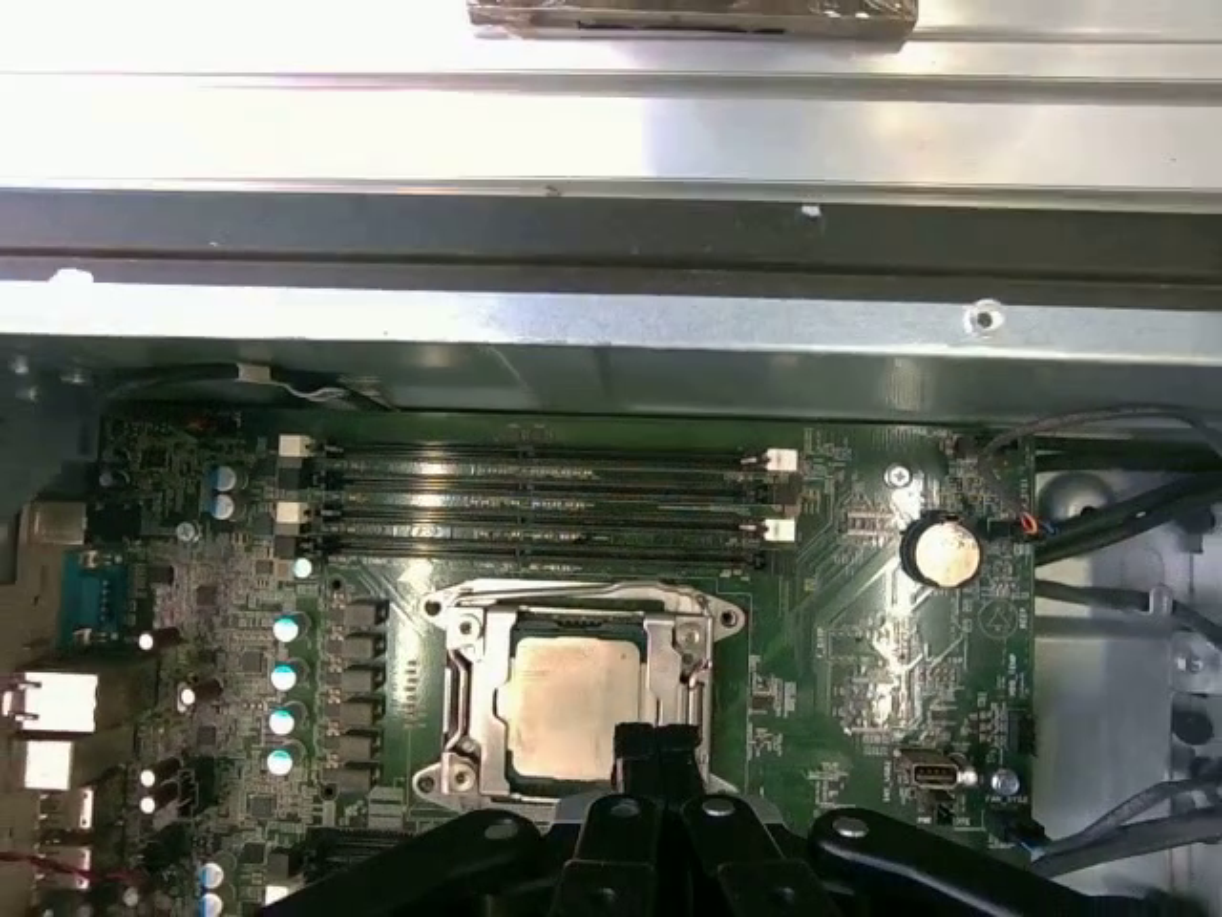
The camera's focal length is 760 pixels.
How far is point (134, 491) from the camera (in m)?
0.247
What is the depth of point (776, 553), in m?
0.231
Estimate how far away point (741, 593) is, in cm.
23.9
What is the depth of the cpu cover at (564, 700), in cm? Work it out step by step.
True span ≈ 8.2 cm
Edges: (446, 694), (709, 708)
Span in pixels = sqrt((709 - 446)^2 + (708 - 694)^2) = 263 px
Depth = focal length * true span / span in pixels = 760 * 8.2 / 263 = 23.7 cm
